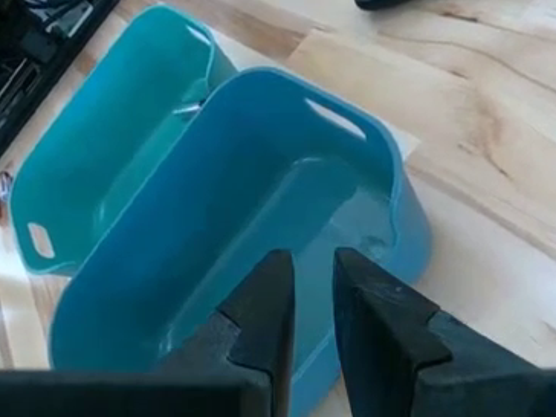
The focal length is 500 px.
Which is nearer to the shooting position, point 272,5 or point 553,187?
point 553,187

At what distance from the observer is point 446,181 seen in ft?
0.880

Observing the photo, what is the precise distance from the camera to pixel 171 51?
1.372ft

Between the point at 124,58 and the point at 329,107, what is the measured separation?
240 millimetres

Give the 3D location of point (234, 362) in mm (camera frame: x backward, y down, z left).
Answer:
(-61, 19, 5)

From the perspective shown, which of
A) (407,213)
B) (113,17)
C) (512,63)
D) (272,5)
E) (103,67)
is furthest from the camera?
(113,17)

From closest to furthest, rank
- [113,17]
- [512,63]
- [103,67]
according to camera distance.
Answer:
[512,63]
[103,67]
[113,17]

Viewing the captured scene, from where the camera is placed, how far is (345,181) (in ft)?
0.994

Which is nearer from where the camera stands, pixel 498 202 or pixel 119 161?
pixel 498 202

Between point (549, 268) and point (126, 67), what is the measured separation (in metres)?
0.346

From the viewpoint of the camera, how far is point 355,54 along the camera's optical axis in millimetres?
349

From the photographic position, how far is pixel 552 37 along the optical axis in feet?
0.872

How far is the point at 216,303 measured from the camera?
0.325 m

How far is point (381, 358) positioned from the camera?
0.073 m

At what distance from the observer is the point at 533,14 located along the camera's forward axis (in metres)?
0.278

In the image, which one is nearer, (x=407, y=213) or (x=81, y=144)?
(x=407, y=213)

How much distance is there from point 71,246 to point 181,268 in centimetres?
12.7

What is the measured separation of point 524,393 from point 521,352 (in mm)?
201

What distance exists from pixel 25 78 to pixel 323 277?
0.604 metres

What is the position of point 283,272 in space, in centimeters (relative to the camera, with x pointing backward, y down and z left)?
(-9.1, 1.2, -0.1)

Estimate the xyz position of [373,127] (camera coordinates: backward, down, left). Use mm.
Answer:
(-209, -34, -40)

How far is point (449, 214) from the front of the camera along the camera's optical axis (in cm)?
25.9

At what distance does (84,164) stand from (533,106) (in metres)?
0.354
